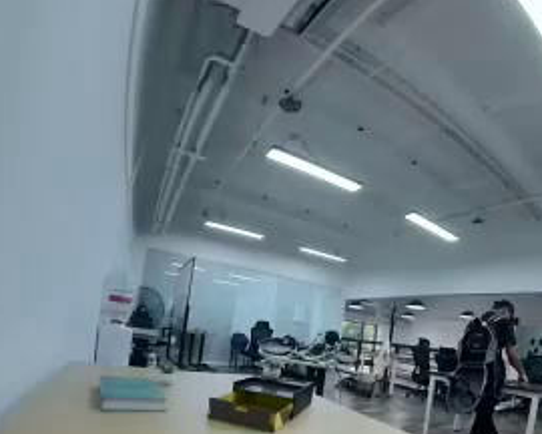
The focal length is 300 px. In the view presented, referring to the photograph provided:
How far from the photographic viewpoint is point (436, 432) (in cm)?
261.0

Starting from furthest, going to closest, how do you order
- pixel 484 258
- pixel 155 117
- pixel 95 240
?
pixel 484 258 → pixel 155 117 → pixel 95 240

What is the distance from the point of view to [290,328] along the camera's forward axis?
534.3cm

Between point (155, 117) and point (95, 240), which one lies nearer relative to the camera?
point (95, 240)

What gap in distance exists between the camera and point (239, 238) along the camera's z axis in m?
5.89

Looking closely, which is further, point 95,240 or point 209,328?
point 209,328

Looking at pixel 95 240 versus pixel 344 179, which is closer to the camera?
pixel 95 240

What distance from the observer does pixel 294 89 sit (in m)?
2.71

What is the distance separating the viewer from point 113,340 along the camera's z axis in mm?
2385

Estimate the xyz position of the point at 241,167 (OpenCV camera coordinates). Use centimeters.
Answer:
(-51.5, -87.6, 560.9)

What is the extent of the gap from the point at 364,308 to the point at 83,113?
546.5 centimetres

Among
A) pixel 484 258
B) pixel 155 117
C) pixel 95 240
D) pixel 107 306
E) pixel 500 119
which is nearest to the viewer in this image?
pixel 95 240

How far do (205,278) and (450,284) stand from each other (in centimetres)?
473.3

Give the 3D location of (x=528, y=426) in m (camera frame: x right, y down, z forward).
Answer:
(2.281, 1.677, 1.633)

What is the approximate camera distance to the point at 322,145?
14.920 feet

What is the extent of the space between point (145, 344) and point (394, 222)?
4.93 meters

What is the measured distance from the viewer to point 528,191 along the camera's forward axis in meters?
3.84

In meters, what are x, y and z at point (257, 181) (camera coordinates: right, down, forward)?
(-0.249, -0.671, 5.998)

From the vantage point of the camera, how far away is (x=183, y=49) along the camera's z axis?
3151 millimetres

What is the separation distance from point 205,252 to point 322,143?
114.15 inches

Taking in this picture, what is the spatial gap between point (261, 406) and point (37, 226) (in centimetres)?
85.4

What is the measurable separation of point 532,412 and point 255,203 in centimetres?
552.7

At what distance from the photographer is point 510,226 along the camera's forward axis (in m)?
4.84
